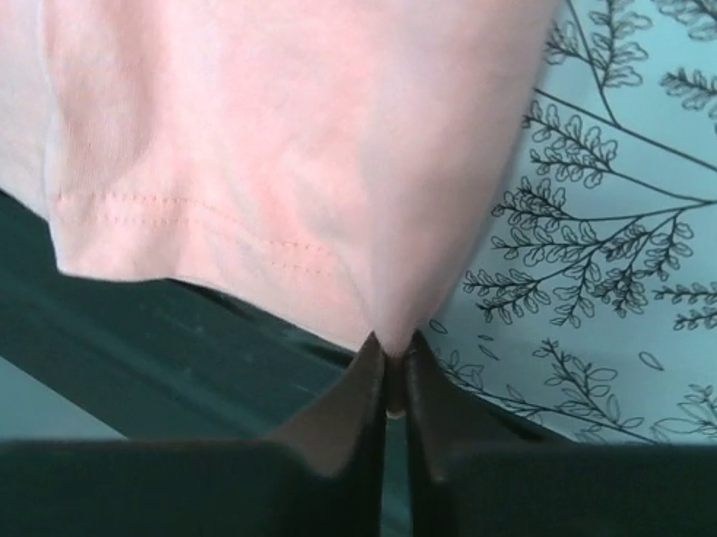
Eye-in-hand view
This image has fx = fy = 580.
If you measured from the camera, how much farther would the point at column 206, row 307 be than the point at column 710, row 350 (centimetres)? Round it.
Approx. 9 cm
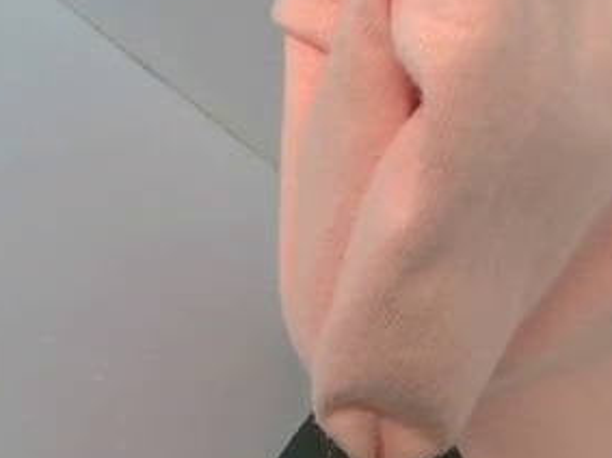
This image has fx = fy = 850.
If you measured from the camera, how much farther would the point at column 267, row 441 be than the point at column 91, row 394 (centimetres)? Round it.
Approx. 8 cm
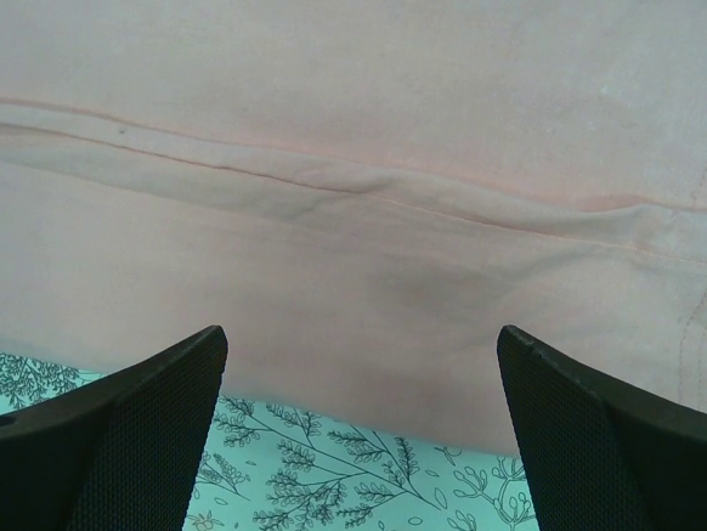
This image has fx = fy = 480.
If you measured from the camera, how much farther would the point at column 256, row 312 be than the point at column 499, row 21 (centimetres)? Round it.
Approx. 3 cm
